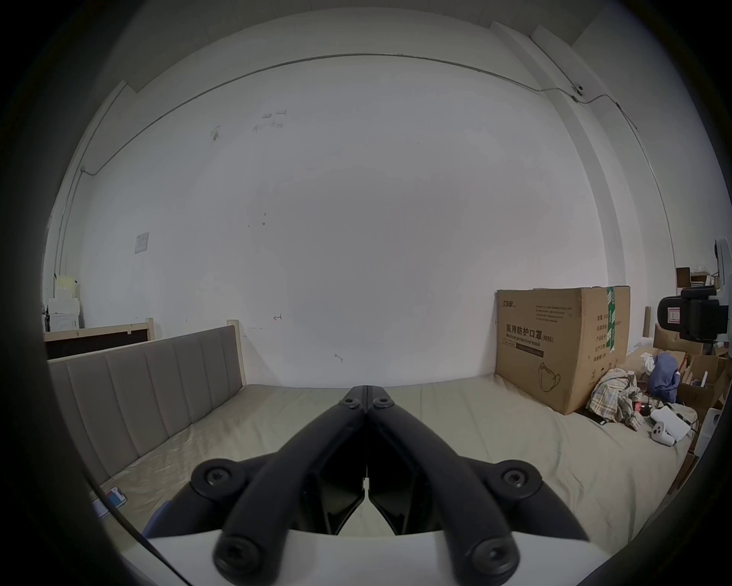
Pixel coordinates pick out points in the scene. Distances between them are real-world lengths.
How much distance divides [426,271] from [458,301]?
24.5 centimetres

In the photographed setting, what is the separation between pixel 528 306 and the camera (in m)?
0.846

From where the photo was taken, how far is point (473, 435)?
574 millimetres

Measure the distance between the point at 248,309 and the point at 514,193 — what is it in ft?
6.051

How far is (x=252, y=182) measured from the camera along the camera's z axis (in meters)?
1.143

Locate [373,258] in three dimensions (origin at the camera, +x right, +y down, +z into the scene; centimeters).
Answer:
(3.9, -19.0, 113.6)

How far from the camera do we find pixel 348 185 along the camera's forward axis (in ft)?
3.741

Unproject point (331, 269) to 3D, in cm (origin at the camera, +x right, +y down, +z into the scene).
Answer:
(-18.4, -13.2, 113.6)

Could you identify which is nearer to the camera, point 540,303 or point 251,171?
point 540,303

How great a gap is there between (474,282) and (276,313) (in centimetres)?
112.4

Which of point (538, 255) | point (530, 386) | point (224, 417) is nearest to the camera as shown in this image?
point (224, 417)

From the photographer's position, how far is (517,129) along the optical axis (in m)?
1.114

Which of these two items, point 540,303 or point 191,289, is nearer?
point 540,303

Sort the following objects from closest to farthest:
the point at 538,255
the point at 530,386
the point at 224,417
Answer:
the point at 224,417 → the point at 530,386 → the point at 538,255

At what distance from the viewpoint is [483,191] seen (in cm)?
113.1

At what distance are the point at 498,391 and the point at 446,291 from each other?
0.601 meters

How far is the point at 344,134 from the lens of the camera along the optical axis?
1.144 m

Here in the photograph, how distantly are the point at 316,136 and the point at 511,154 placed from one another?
1372mm

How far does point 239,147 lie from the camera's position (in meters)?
1.148

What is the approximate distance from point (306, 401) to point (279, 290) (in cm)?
60.5

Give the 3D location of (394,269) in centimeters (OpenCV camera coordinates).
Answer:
(15.0, -13.1, 113.5)

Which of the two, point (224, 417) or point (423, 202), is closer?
point (224, 417)

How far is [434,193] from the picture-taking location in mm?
1138
